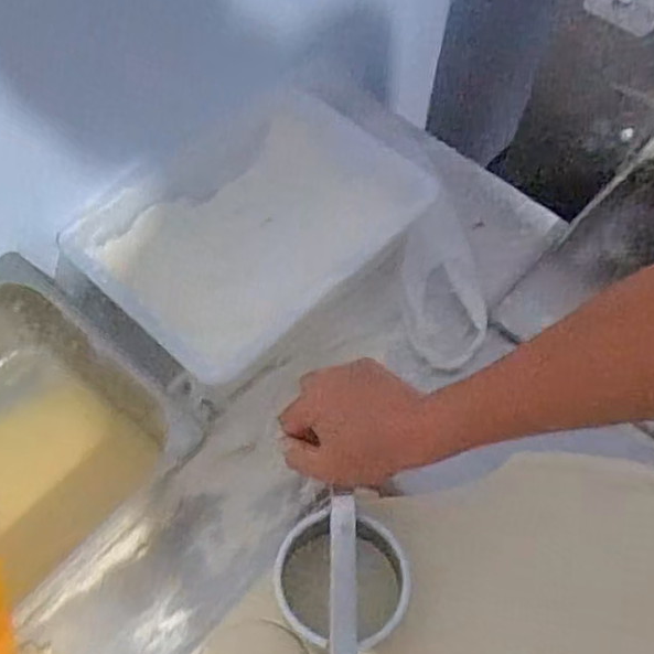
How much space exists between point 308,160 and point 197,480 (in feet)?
1.186

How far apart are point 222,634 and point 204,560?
0.067 meters

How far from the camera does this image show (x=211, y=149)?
80.1 centimetres

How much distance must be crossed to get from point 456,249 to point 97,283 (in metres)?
0.365

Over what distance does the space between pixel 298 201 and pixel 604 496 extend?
1.378 ft

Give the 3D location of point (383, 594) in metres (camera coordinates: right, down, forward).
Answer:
(0.047, 0.225, 0.603)

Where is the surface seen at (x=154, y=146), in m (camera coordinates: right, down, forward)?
(-0.182, -0.191, 0.774)

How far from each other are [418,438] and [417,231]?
288 millimetres

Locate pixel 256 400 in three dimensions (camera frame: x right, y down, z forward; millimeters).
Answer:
(-67, 70, 681)

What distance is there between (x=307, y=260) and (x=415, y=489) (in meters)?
0.252

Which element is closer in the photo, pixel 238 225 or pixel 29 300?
pixel 29 300

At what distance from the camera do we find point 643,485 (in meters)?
0.673

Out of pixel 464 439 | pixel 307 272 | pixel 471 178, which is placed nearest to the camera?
pixel 464 439

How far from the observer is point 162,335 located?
657 millimetres

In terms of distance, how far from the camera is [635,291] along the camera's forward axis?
46.2cm

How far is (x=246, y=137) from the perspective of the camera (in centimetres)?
80.3

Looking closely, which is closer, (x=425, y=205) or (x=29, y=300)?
(x=29, y=300)

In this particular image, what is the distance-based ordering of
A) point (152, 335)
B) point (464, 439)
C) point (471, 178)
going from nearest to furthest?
1. point (464, 439)
2. point (152, 335)
3. point (471, 178)

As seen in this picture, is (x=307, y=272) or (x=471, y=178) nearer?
(x=307, y=272)

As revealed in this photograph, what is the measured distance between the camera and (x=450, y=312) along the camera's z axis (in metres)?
0.753

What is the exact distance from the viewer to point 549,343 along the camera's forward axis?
0.506m

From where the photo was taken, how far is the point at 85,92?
28.33 inches

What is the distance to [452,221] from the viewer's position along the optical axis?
772 mm
